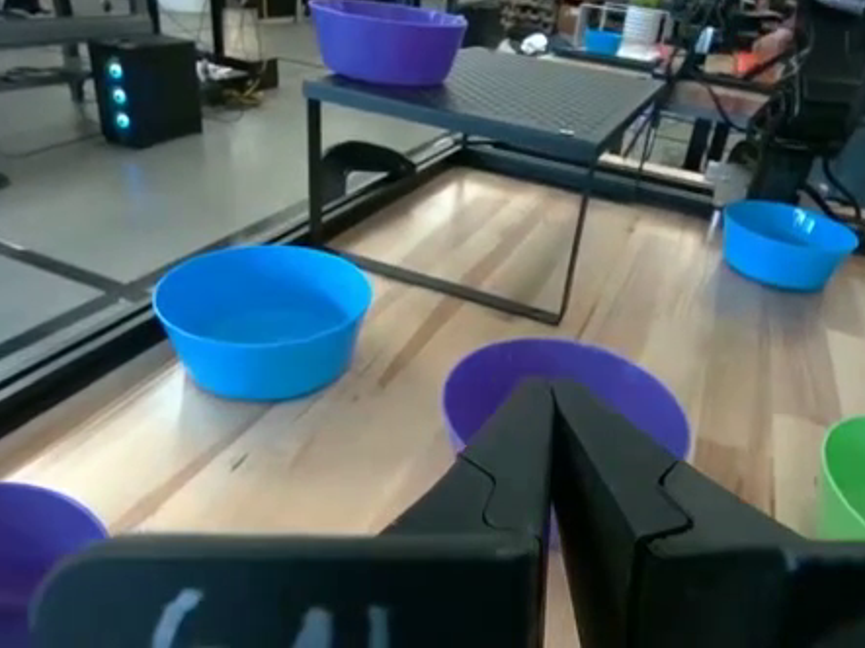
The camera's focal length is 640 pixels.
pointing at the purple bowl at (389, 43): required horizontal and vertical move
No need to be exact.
Move 87mm left and 76mm up.

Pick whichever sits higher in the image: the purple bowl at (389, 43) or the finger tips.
The purple bowl at (389, 43) is higher in the image.

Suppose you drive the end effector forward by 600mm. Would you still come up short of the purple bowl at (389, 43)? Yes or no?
No.

